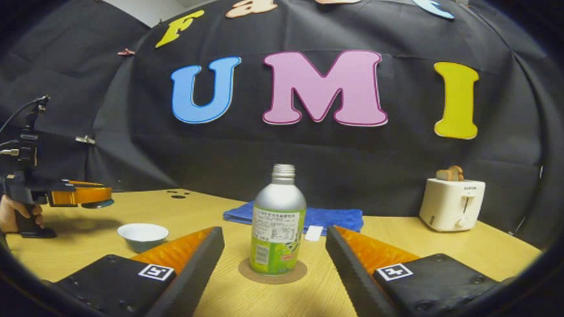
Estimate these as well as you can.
Of the folded blue towel at (335, 218) and the spot at (260, 272), which lies nearer to the camera?
Answer:
spot at (260, 272)
Of the round coaster at (275, 278) and the spot at (379, 208), which lies nearer to the camera?
Answer:
round coaster at (275, 278)
Of the spot at (289, 254) and the spot at (292, 145), which lies nearer to the camera?
Answer:
spot at (289, 254)
Of the spot at (179, 111) and the spot at (319, 212), which lies nearer to the camera?
Answer:
spot at (319, 212)
